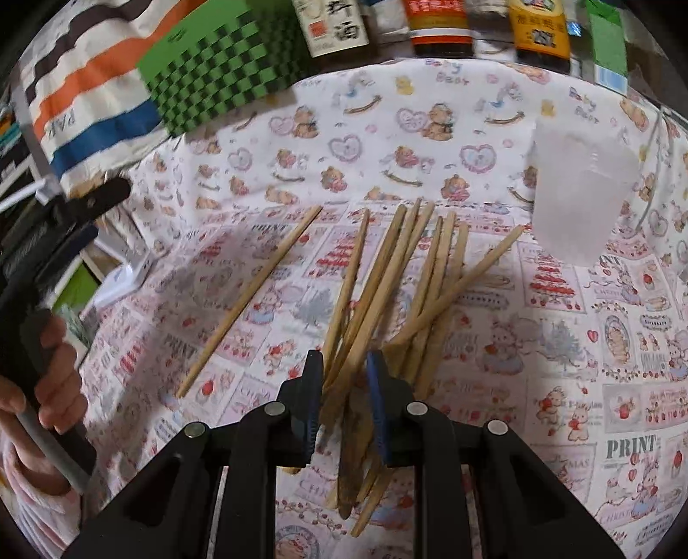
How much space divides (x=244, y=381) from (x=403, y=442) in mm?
133

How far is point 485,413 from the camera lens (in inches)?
4.46

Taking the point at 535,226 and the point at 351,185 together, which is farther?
the point at 351,185

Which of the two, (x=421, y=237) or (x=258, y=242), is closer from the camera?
(x=421, y=237)

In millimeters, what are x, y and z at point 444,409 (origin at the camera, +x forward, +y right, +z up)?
(122, 54, -69)

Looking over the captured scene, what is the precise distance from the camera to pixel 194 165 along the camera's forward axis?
30.4cm

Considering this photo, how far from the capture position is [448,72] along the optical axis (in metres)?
0.160

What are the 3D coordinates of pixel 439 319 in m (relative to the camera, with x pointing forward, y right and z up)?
(0.163, 0.062, -0.026)

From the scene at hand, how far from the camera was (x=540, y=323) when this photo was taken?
0.456 ft

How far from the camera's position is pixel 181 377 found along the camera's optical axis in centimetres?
17.4

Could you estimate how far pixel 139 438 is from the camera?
0.449ft

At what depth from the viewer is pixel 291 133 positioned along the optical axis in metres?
0.249

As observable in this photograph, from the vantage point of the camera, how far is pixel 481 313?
6.21 inches

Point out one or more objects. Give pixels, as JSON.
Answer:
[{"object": "frosted plastic cup", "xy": [577, 193]}]

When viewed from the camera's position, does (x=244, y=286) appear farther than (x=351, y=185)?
No

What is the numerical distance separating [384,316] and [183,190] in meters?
0.354

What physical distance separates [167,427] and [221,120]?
31.3cm

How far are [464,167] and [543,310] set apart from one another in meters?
0.155
